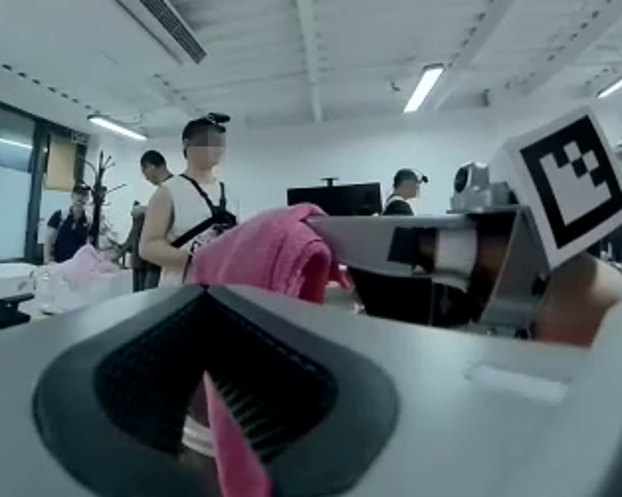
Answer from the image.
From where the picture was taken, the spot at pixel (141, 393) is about 8.0 centimeters away.
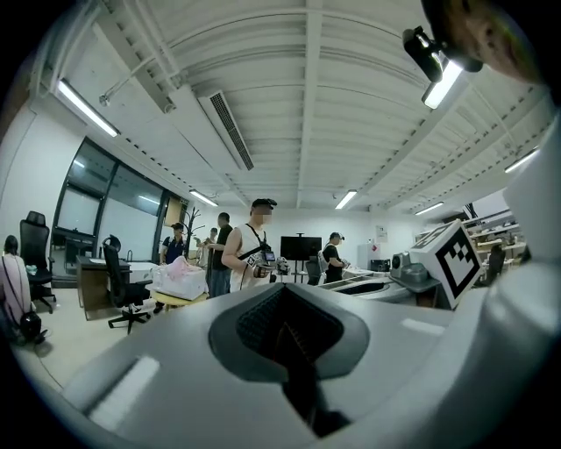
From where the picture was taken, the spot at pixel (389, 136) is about 181.5 centimeters away.
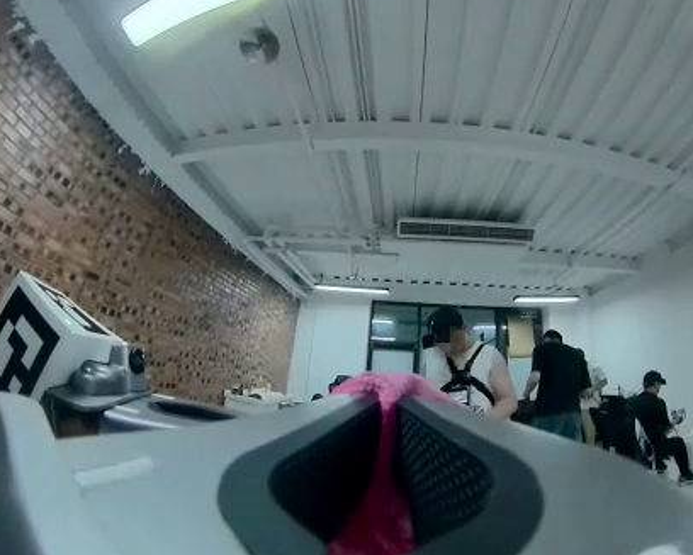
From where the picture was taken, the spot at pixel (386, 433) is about 10.6 centimeters away.
